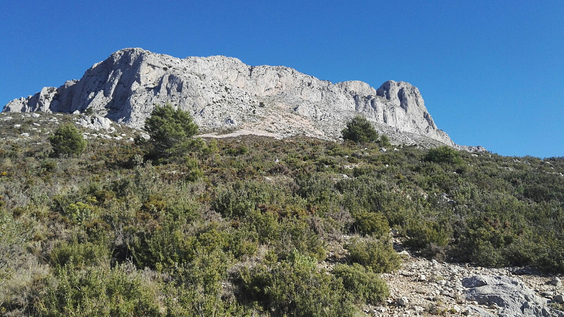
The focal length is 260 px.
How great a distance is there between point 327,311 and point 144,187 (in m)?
7.27

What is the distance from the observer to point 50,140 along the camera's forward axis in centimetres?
1702

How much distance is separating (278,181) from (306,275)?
814 cm

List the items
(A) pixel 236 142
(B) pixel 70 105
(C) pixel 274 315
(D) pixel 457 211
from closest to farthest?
(C) pixel 274 315
(D) pixel 457 211
(A) pixel 236 142
(B) pixel 70 105

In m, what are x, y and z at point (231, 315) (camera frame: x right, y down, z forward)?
(-0.64, 2.02, 3.36)

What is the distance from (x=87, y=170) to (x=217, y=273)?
44.3ft

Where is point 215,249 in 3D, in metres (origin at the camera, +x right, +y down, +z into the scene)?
(-1.27, 1.72, 4.92)

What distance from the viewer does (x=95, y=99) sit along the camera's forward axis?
200ft

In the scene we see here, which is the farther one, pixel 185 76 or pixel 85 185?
pixel 185 76

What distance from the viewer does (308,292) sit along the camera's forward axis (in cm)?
379

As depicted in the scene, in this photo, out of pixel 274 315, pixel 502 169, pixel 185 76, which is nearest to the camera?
pixel 274 315

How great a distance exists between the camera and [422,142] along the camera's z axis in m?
59.7

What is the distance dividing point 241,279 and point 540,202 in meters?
12.5

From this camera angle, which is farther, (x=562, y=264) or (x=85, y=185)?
(x=85, y=185)

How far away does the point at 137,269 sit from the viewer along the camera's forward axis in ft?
15.3

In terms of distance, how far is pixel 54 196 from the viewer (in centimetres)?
742

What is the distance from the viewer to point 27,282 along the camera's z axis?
377cm

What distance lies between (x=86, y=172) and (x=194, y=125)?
10.2 metres

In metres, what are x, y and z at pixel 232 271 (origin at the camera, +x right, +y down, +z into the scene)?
(-0.89, 2.04, 4.70)

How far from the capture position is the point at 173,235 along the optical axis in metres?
4.99

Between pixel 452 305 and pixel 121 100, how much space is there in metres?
70.4

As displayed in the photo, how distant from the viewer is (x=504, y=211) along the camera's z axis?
884 cm
